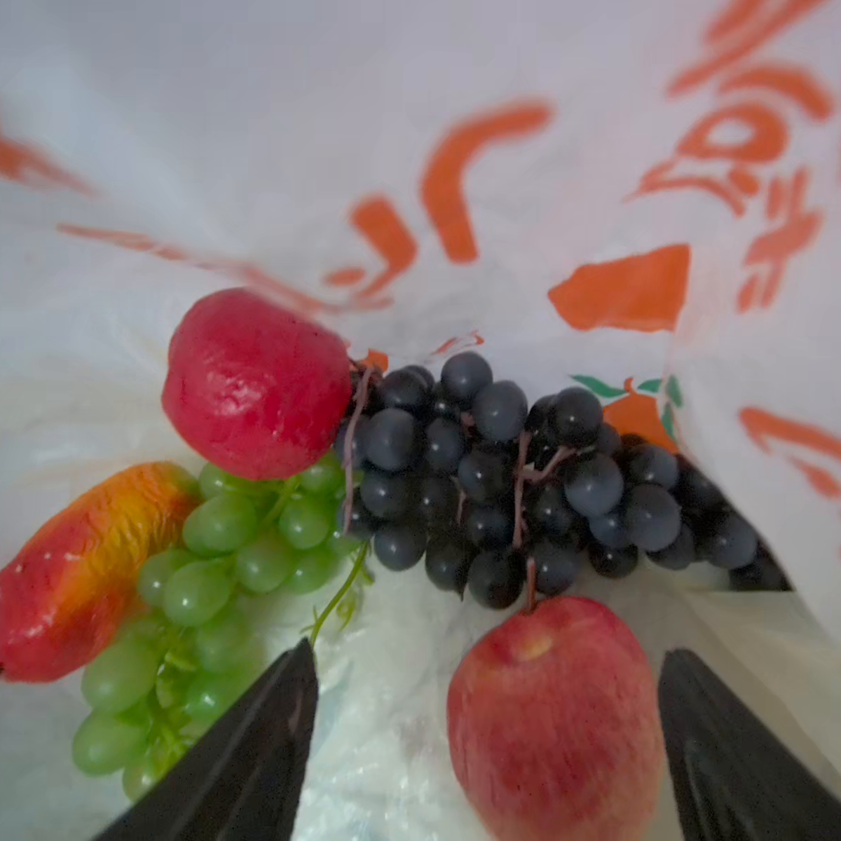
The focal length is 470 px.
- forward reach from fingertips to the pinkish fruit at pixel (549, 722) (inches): 0.5
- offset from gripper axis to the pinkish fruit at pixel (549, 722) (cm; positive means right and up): [1.5, -3.2]
